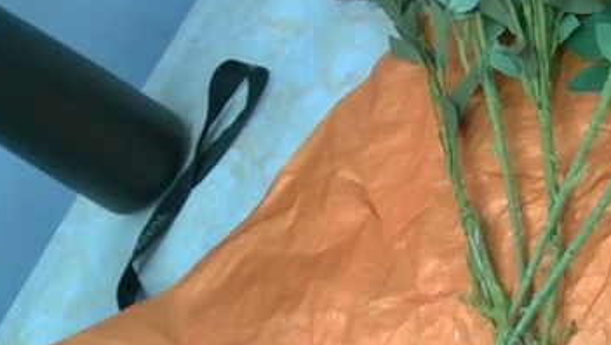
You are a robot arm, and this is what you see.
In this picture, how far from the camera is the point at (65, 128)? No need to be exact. Relative to the camera, the point at (65, 128) sits at a depth of 24 inches.
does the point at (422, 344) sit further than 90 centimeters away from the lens no
